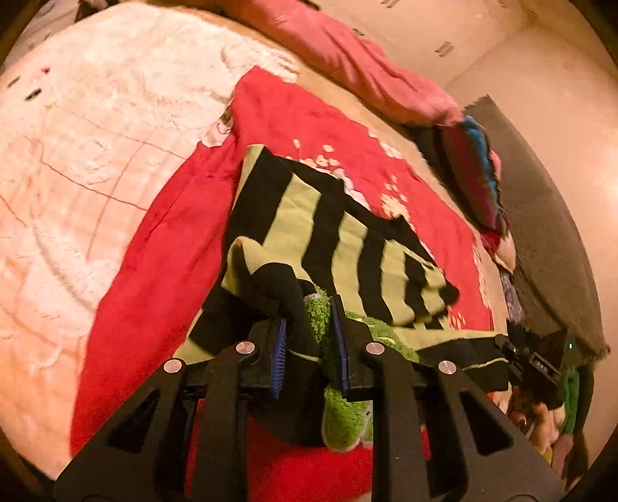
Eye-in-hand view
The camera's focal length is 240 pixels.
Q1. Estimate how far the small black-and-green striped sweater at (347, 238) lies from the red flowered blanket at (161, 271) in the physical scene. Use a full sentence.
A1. Between the red flowered blanket at (161, 271) and the small black-and-green striped sweater at (347, 238), the distance is 8.3 inches.

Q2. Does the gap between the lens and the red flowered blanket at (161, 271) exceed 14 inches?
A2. no

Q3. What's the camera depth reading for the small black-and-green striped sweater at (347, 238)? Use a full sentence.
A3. The small black-and-green striped sweater at (347, 238) appears at a camera distance of 11.5 inches.

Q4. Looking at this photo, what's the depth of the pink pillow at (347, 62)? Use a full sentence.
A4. Measured from the camera, the pink pillow at (347, 62) is 22.3 inches away.

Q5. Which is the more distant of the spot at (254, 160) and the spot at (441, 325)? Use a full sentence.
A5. For the spot at (254, 160) versus the spot at (441, 325), the deeper object is the spot at (441, 325).

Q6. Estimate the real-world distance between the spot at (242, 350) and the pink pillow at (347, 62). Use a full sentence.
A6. Measured point to point, the spot at (242, 350) and the pink pillow at (347, 62) are 31.1 inches apart.

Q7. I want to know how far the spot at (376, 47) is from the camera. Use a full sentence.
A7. In this image, the depth of the spot at (376, 47) is roughly 35.7 inches.

